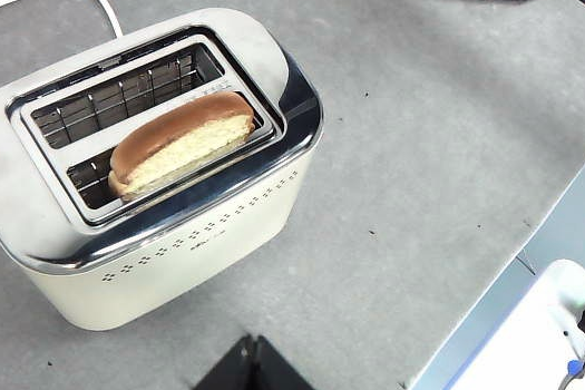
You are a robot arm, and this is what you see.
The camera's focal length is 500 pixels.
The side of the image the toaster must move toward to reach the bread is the right.
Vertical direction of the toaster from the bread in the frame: down
